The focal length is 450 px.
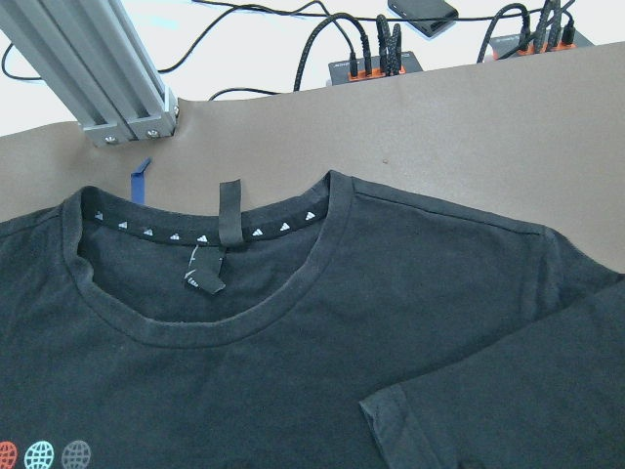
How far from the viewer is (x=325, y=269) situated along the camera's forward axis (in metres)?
0.302

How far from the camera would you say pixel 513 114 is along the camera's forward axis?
34.1 centimetres

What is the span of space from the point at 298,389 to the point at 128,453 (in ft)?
0.347

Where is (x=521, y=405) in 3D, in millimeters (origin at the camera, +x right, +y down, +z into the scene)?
(119, 99, 258)

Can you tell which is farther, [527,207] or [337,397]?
[527,207]

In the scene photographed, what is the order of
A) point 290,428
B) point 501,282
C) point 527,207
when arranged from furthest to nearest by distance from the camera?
point 527,207 → point 501,282 → point 290,428

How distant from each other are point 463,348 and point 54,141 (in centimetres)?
34.3

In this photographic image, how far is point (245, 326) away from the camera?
0.947ft

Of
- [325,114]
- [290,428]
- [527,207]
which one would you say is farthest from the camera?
[325,114]

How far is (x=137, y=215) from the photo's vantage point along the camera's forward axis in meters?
0.327

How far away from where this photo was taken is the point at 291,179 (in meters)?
0.334

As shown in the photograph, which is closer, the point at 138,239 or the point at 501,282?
the point at 501,282

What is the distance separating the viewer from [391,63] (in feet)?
1.317

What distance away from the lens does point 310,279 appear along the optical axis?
300 mm

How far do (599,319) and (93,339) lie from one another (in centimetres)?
31.3

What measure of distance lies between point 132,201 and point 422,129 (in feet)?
0.732

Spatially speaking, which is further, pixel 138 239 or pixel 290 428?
pixel 138 239

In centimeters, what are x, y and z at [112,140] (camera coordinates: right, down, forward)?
(-15.3, -7.1, 34.5)

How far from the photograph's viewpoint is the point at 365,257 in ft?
0.993

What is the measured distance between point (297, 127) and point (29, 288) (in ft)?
0.728

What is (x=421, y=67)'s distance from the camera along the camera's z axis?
1.524 feet

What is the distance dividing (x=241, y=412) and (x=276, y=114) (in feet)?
0.723

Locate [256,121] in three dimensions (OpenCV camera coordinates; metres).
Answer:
(-0.045, -0.088, 0.357)
